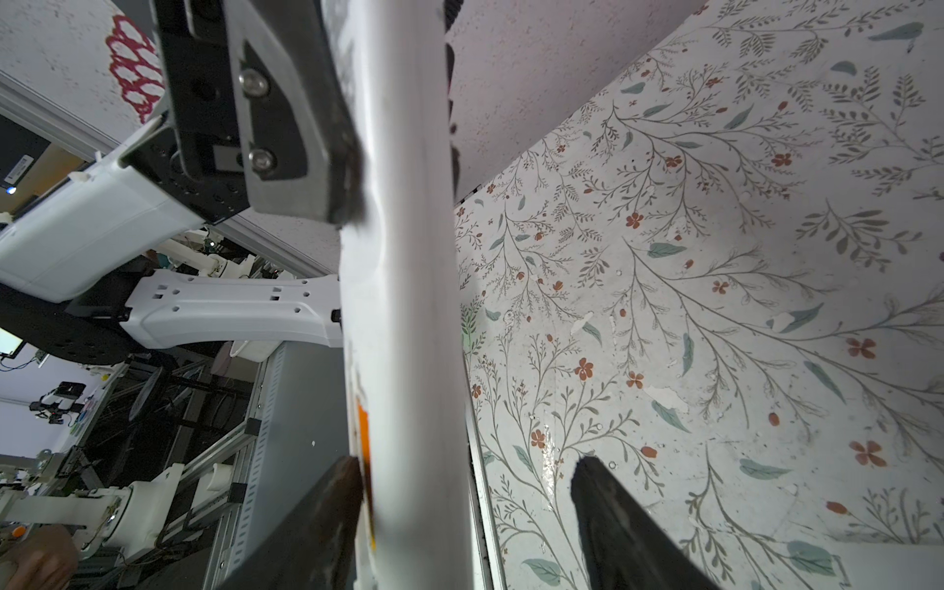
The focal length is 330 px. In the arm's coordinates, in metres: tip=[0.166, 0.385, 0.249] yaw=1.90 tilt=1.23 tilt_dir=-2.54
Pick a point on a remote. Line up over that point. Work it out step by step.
Remote: pixel (404, 307)
Spot straight below the gripper: (464, 474)
Error right in the image ≈ 0.020 m (measured parallel to the ground, though from here the point appears left of the landing spot)
Error up in the image ≈ 0.019 m
Image right, in the arm's axes = (cos(yaw), sin(yaw)) = (cos(1.90), sin(1.90)) = (-0.323, 0.946)
Image up, in the arm's axes = (-sin(yaw), cos(yaw)) = (-0.946, -0.323)
Move = error right × image right + error up × image up = 0.020 × (-0.323, 0.946) + 0.019 × (-0.946, -0.323) = (-0.024, 0.013) m
Target = tip + move = (0.166, 0.385) + (-0.024, 0.013) = (0.142, 0.398) m
Distance to move = √((-0.024)² + 0.013²) = 0.027 m
Lined up before moving (within 0.02 m)? 0.027 ≥ 0.02, so no
